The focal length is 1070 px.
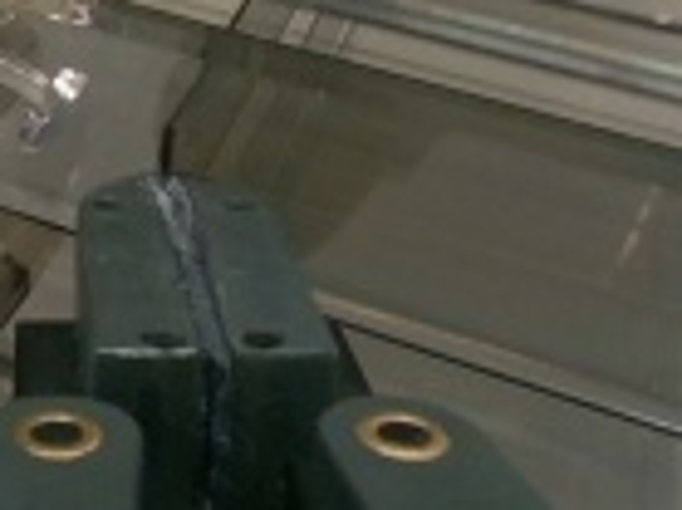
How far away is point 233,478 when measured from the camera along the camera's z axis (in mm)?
79

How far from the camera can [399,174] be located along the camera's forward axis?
0.094 metres

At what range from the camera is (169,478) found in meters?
0.079

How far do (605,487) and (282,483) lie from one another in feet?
0.160

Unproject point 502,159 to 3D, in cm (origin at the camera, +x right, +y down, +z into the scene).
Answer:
(1.2, -0.8, 9.1)

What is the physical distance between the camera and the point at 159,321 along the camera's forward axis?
0.265ft

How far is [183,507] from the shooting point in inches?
3.15

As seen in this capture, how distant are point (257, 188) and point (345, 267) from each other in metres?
0.011

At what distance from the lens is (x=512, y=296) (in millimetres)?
100

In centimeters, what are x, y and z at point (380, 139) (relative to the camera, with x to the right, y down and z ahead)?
(0.3, -1.0, 9.2)

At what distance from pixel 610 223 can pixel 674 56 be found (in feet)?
0.047

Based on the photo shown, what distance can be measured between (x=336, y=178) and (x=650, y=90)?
0.026 metres

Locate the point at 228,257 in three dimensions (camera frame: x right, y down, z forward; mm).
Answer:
(-9, 0, 89)

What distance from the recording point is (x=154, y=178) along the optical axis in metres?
0.101

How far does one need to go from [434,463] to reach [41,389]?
3.2 centimetres

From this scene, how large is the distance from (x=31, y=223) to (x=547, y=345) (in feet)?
0.180

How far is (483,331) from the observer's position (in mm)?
103

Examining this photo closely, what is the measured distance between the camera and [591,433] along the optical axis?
0.114 meters
